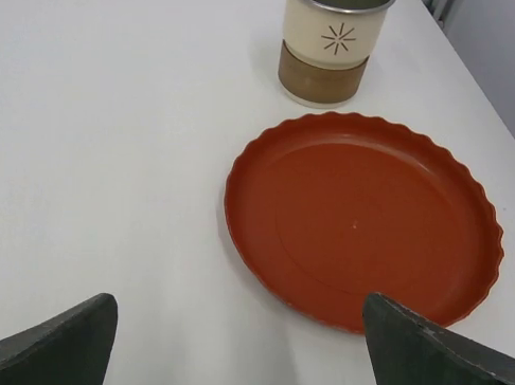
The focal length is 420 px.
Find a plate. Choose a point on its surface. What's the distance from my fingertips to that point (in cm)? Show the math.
Where the fingertips would meet: pixel (239, 304), depth: about 14.9 cm
Plate: pixel (348, 206), depth: about 28.4 cm
Ahead = object depth - fingertip depth = 28.4 - 14.9 = 13.5 cm
Right of the fingertips: about 7.1 cm
Down from the fingertips: about -4.8 cm
Straight-line distance = sqrt(ahead^2 + right^2 + down^2) = sqrt(13.5^2 + 7.1^2 + (-4.8)^2) = 16.0 cm
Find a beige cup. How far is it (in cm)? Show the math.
Location: (331, 26)
Edges: (284, 40), (372, 50)
Apparent size = sqrt((372 - 284)^2 + (50 - 40)^2) = 89 px
True size: about 6.7 cm
Depth = focal length * true size / apparent size = 420 * 6.7 / 89 = 31.6 cm
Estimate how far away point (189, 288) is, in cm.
24.3
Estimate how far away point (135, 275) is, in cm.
24.4
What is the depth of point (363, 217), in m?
0.280
